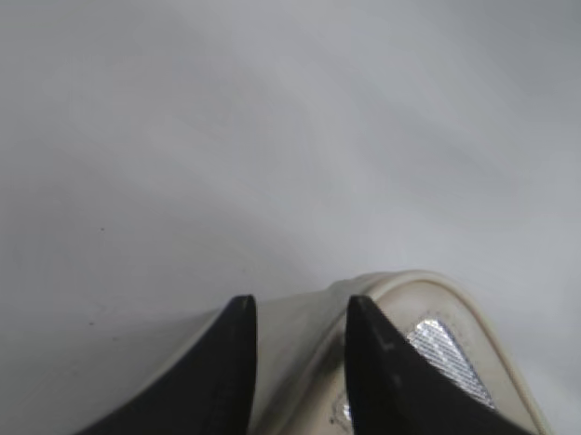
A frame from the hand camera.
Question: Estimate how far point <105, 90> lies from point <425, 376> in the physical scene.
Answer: 246 millimeters

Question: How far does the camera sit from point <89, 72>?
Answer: 262 millimeters

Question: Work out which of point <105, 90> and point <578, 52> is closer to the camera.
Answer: Point <105, 90>

